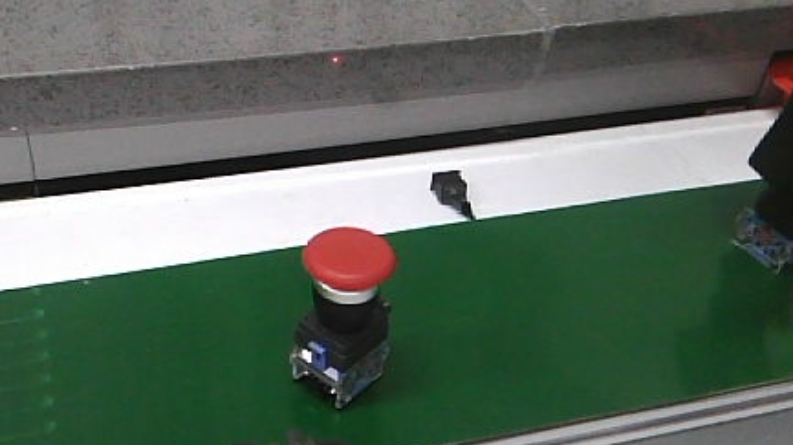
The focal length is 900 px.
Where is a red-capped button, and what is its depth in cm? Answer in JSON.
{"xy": [348, 259], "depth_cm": 35.1}
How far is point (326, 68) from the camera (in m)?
0.618
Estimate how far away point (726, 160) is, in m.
0.693
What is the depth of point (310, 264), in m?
0.352
